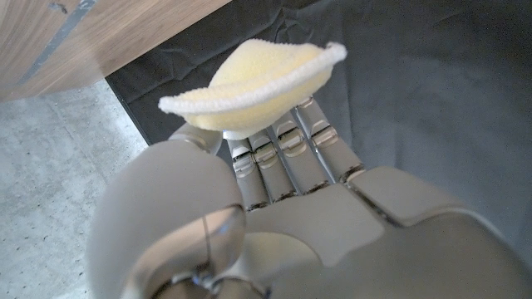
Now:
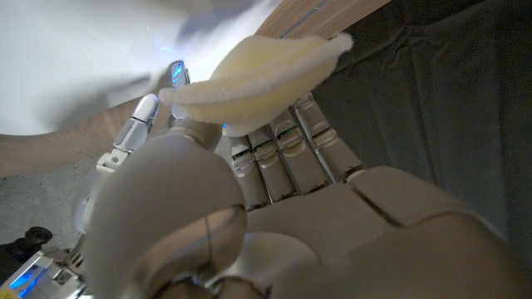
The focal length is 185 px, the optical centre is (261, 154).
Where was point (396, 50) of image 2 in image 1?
[276, 31]
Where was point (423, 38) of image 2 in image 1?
[296, 22]
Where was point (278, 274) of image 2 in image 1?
moved
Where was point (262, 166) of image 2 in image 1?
moved
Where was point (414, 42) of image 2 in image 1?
[289, 25]
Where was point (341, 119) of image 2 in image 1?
hidden
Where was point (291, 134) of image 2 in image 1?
moved
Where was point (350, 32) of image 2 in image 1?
[235, 6]
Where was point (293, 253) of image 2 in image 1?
moved
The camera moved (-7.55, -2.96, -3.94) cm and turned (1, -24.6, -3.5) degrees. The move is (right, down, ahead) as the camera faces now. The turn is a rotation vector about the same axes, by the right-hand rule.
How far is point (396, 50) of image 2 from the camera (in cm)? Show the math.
Match in image 1: (276, 31)
Lens distortion: small, but non-square pixels can throw off triangulation
Depth by eye ≈ 40.6 cm
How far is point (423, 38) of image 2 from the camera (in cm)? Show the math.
Match in image 1: (296, 22)
Lens distortion: small, but non-square pixels can throw off triangulation
Depth by eye ≈ 36.7 cm
